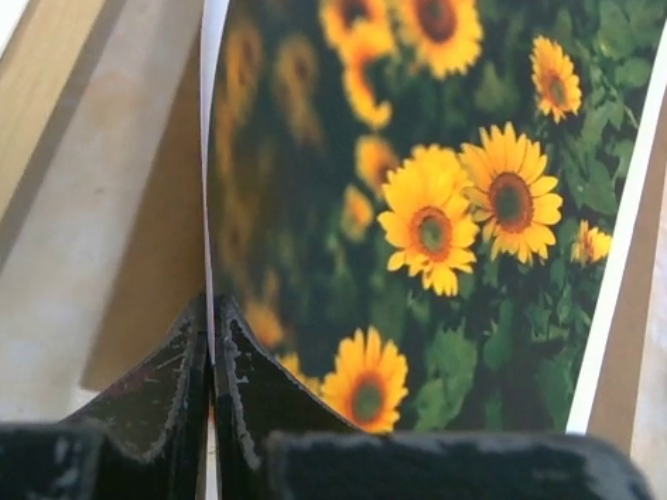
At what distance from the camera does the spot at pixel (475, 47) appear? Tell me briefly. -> Around 11.0 in.
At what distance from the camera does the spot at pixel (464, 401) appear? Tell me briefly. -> Around 10.6 in.
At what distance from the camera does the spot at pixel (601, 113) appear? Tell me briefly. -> Around 13.7 in.
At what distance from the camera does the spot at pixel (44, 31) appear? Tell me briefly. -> Around 5.8 in.
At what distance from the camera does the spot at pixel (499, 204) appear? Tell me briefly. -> Around 11.3 in.
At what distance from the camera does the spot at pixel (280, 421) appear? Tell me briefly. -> Around 3.1 in.
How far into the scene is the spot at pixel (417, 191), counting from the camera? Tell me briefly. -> I'd estimate 9.9 in.
